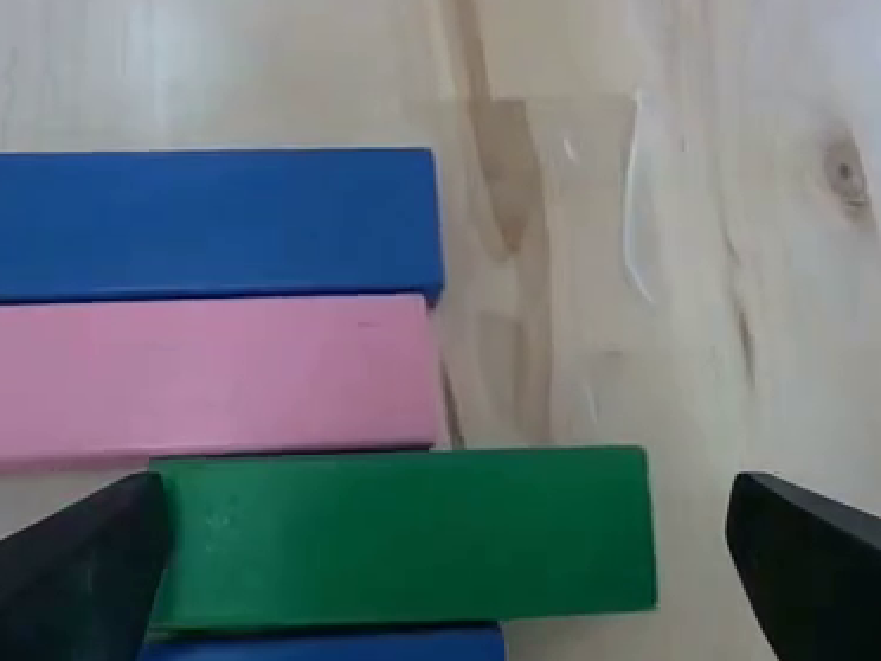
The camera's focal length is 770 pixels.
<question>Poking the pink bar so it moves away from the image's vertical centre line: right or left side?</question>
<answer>Right</answer>
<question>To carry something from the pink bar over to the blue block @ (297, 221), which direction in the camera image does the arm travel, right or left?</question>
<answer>Right</answer>
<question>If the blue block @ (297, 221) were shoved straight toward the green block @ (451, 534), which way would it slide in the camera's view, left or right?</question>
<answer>Right</answer>
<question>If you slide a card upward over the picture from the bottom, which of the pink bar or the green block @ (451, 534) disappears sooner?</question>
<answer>The green block</answer>
